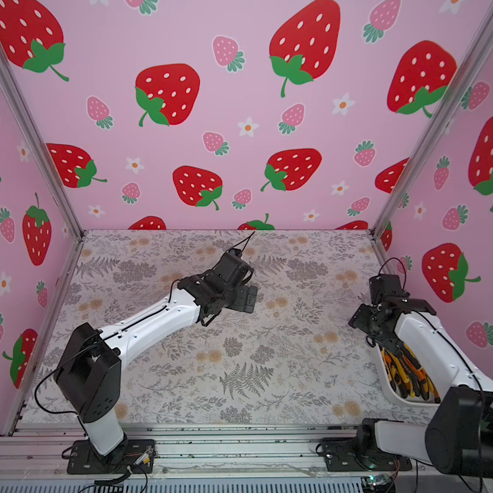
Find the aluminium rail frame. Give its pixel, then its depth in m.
(193, 463), 0.749 m
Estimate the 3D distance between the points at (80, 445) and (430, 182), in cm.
122.4
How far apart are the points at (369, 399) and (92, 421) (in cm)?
71.7
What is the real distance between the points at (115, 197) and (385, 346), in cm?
97.1
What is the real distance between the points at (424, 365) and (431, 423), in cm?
9.6
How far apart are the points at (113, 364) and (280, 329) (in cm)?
64.4
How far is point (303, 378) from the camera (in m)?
0.876
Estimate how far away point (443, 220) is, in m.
0.915
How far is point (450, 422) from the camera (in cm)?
42.3
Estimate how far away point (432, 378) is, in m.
0.500
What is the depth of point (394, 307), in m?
0.610
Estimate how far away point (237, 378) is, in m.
0.874
